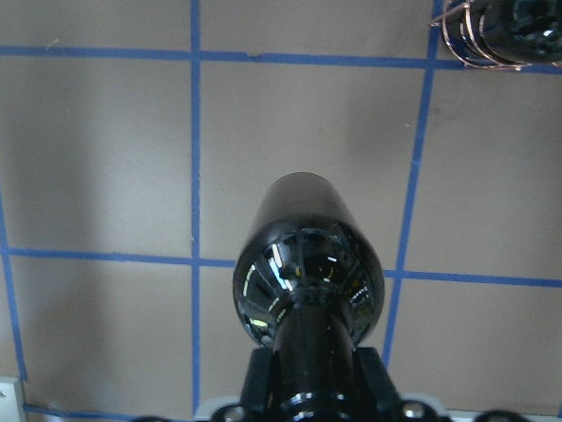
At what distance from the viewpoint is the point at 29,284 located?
558 mm

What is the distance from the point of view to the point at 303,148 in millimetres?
484

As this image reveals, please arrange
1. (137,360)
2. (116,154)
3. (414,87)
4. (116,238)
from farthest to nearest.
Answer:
(137,360), (116,238), (116,154), (414,87)

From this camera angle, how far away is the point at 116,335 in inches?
22.57

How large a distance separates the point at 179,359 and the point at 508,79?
0.51m

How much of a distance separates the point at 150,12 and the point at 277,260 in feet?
1.21

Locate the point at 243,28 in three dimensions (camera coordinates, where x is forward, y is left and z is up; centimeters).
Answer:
(45.0, 3.8, 18.8)

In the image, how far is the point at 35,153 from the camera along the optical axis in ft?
1.65

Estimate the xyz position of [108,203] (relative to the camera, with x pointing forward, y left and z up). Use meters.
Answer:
(0.517, 0.203, 0.008)

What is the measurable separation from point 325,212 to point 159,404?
0.51 m

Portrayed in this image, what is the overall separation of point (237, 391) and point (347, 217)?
1.448 feet

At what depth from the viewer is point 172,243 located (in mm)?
528

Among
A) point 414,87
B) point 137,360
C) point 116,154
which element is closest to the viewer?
point 414,87

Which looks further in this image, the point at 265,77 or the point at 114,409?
the point at 114,409

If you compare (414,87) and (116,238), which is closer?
(414,87)

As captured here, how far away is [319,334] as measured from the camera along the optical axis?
15.0 centimetres

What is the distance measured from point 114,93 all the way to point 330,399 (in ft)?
1.46

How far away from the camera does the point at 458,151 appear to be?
475 mm

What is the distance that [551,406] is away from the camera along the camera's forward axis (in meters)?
0.57

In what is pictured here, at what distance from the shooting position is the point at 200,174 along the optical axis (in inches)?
19.67

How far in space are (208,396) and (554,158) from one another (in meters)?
0.52

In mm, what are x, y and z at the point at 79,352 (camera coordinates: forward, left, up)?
(585, 268, -188)
